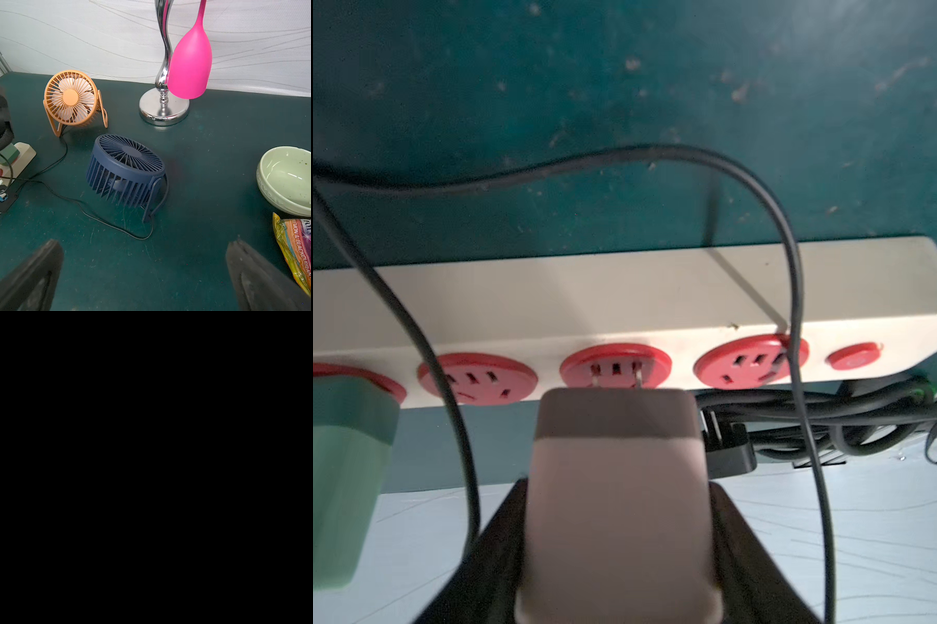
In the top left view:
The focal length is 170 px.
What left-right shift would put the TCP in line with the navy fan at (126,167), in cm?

Left by 2.3cm.

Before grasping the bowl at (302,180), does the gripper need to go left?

No.

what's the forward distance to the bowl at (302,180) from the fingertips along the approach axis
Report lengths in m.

~0.205m.

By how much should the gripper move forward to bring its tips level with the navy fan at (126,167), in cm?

~15.0cm.

